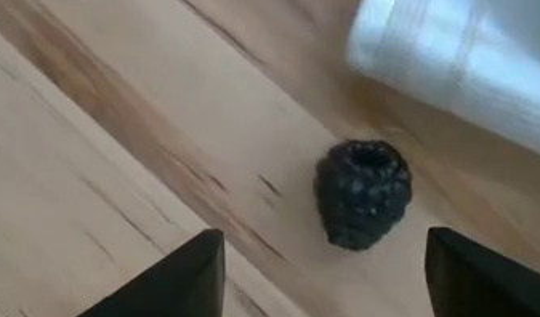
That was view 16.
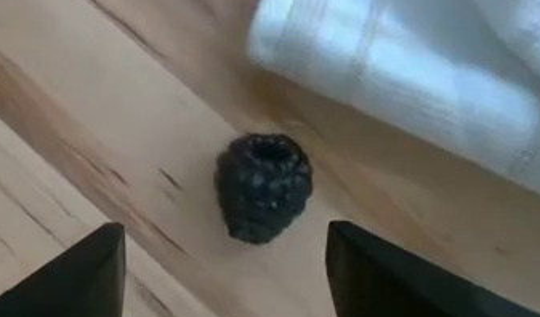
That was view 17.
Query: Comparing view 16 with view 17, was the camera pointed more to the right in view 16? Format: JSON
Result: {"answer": "no"}
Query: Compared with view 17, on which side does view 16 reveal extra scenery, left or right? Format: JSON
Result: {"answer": "left"}
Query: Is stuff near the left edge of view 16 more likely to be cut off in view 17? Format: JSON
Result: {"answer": "yes"}
